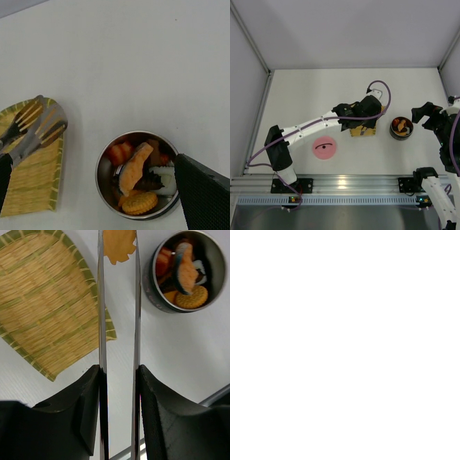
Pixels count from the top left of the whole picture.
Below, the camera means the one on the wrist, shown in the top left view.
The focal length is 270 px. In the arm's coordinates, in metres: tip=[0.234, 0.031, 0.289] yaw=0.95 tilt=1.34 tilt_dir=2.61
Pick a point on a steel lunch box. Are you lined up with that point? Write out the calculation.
Steel lunch box: pixel (137, 174)
Spot straight below the gripper: (160, 210)
Offset right in the image: about -0.022 m
Offset up in the image: about 0.045 m
Image right, in the arm's axes = (cos(yaw), sin(yaw)) = (cos(0.95), sin(0.95)) = (0.582, 0.813)
Image up, in the arm's axes = (-sin(yaw), cos(yaw)) = (-0.813, 0.582)
Move = offset right * image right + offset up * image up = -0.022 * (0.582, 0.813) + 0.045 * (-0.813, 0.582) = (-0.049, 0.008) m
Goal = tip + move = (0.234, 0.031) + (-0.049, 0.008) = (0.185, 0.039) m
Length of the move = sqrt((-0.049)^2 + 0.008^2) = 0.050 m
Lined up (within 0.02 m)? 0.050 >= 0.02, so no
